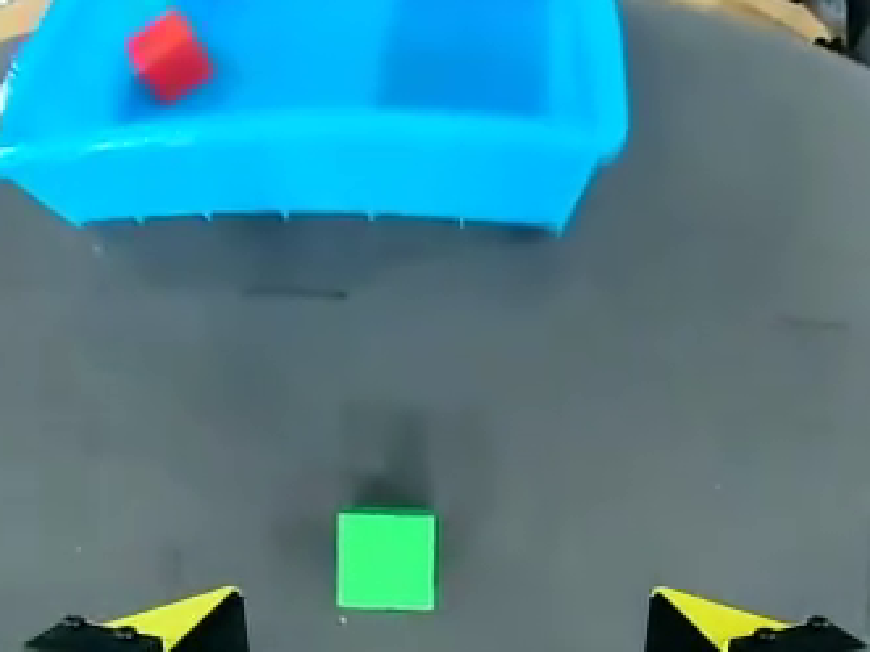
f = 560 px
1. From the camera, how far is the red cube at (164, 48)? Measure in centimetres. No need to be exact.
17 centimetres
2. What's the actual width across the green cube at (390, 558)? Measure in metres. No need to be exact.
0.03 metres
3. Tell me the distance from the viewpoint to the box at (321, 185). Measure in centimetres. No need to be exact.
17 centimetres
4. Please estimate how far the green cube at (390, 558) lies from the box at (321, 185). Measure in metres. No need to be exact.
0.12 metres
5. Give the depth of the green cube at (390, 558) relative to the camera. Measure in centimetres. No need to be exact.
16 centimetres
